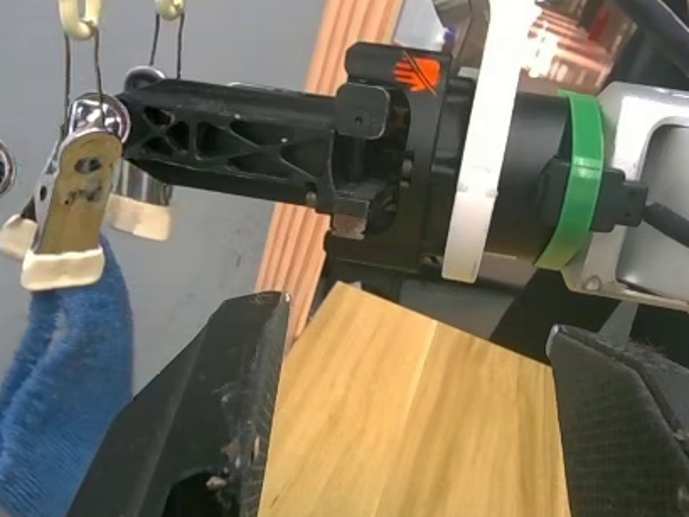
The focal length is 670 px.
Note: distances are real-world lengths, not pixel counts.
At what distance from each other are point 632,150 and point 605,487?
4.14 inches

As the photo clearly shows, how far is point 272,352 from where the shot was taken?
86mm

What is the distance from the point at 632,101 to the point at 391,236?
0.067 m

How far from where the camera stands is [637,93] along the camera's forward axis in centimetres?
16.2

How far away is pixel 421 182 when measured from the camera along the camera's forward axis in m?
0.161

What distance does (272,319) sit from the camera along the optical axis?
89 mm

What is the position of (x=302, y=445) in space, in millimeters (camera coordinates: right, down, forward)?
(-29, 130, 459)

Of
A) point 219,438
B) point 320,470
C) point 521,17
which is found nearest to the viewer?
point 219,438

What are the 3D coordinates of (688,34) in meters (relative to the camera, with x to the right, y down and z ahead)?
(0.064, -0.042, 0.122)

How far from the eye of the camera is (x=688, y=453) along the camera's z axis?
0.212 feet

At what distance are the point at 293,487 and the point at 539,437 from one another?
0.207 metres

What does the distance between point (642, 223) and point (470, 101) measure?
5.4 centimetres

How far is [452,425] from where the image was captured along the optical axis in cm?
51.2

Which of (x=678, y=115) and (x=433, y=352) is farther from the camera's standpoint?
(x=433, y=352)

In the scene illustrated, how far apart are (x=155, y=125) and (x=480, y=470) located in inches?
15.39

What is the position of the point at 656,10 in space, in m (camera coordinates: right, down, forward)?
(0.057, -0.045, 0.120)

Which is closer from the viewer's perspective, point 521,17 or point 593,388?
point 593,388

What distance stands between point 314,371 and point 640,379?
0.470 metres

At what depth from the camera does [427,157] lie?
0.158 m

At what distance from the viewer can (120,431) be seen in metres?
0.071

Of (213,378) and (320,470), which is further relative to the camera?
(320,470)

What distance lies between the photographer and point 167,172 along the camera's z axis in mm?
167

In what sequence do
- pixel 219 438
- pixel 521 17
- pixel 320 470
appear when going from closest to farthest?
pixel 219 438 → pixel 521 17 → pixel 320 470
